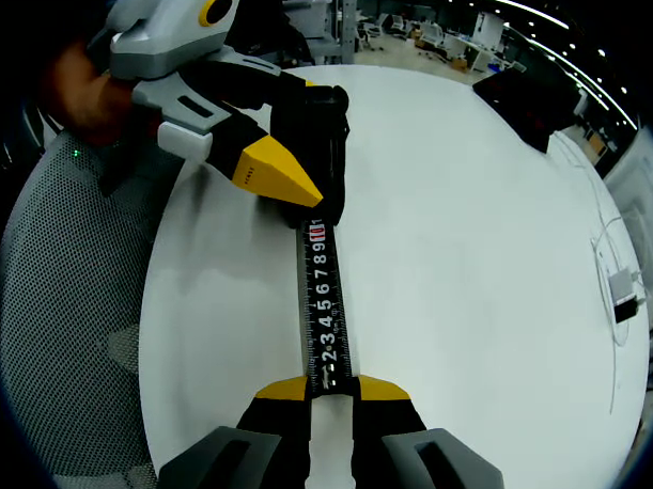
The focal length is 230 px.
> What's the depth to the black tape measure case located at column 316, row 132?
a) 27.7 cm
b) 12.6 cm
b
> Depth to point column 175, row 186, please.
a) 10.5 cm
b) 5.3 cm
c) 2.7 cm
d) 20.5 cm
d
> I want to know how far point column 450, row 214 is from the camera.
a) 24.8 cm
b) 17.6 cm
b
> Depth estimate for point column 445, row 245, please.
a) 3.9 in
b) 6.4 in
b
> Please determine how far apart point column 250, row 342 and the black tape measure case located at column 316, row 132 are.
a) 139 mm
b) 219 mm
a
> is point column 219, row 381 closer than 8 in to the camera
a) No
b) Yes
b
